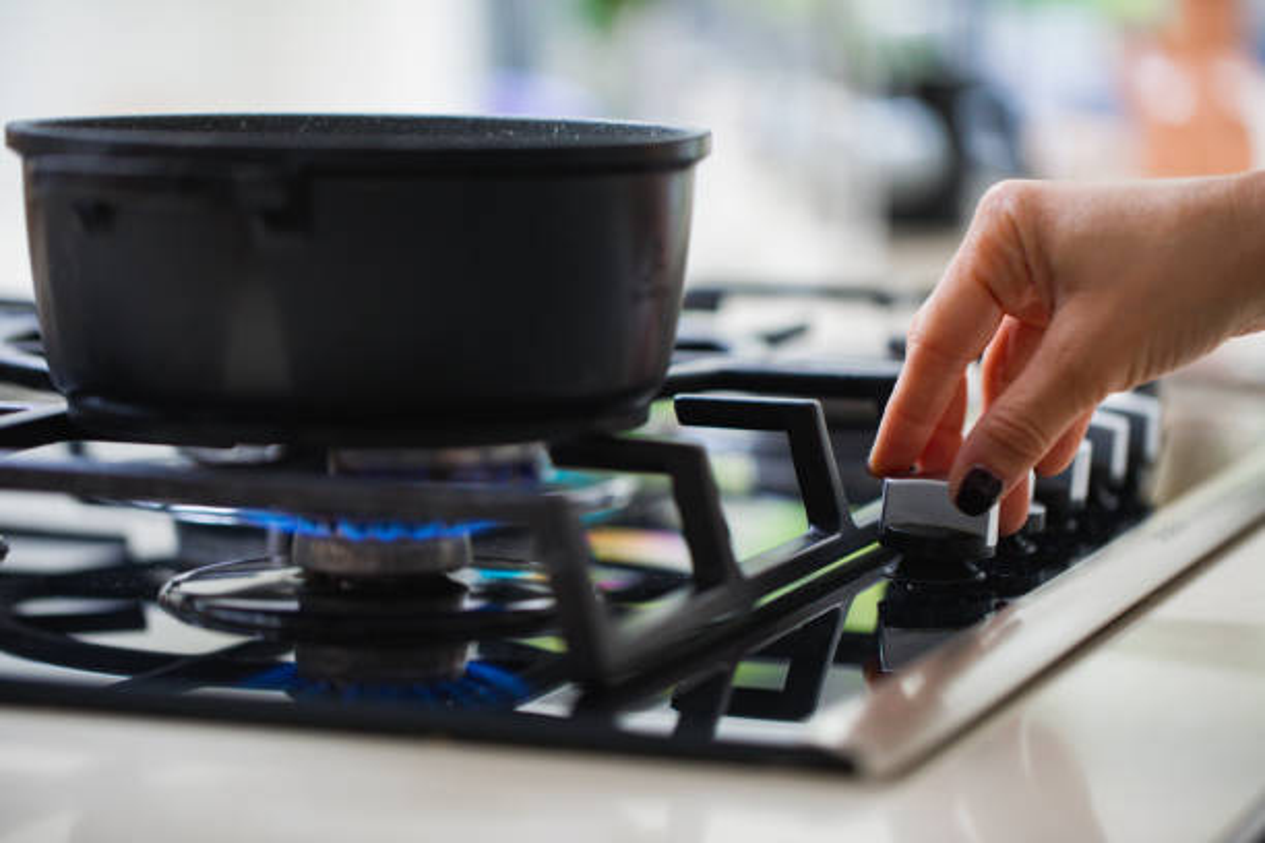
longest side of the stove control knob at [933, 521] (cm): 3.7
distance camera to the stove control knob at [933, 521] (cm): 78.0
